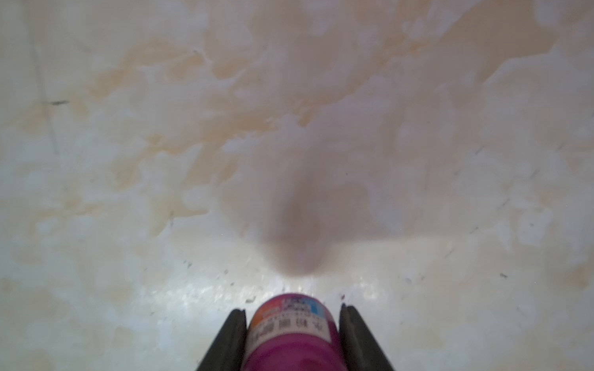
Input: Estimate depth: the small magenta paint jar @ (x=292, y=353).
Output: 7 cm.
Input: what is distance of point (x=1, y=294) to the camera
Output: 13 cm.
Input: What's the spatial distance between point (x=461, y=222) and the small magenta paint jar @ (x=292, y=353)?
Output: 9 cm.
